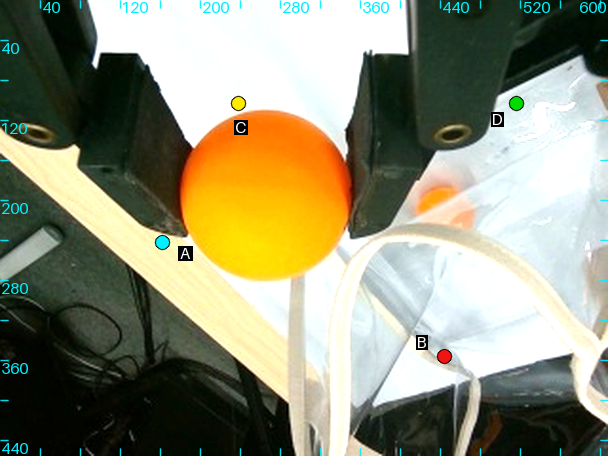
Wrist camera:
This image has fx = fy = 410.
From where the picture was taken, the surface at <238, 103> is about 296 mm away.
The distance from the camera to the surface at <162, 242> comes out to 409 mm.
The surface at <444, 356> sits 401 mm from the camera.
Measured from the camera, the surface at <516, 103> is 271 mm away.
